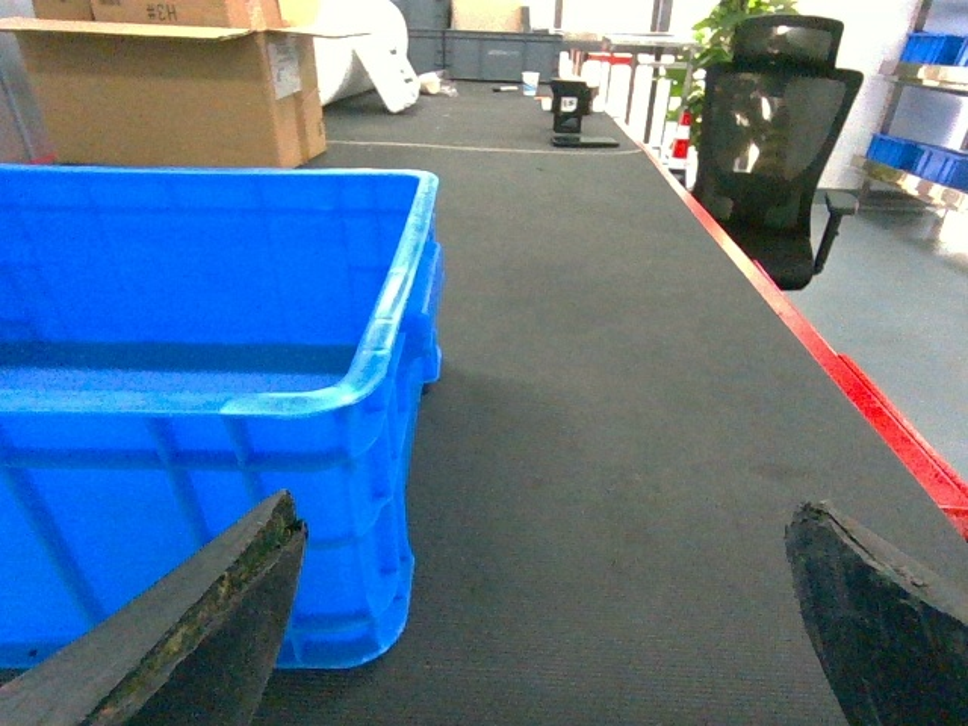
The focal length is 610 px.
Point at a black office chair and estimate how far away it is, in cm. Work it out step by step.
Position in the image: (772, 138)
Opposite edges: (701, 135), (829, 157)
Span in pixels = √((829 - 701)² + (157 - 135)²) = 130 px
Physical span ≈ 42.3 cm
Depth = focal length · physical span / span in pixels = 610 · 42.3 / 130 = 198.5 cm
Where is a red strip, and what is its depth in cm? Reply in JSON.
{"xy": [891, 422], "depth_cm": 51.9}
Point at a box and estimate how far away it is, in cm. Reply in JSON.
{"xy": [182, 501], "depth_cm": 23.6}
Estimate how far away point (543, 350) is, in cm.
59.7
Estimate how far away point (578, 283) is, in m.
0.757
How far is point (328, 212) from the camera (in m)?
0.488
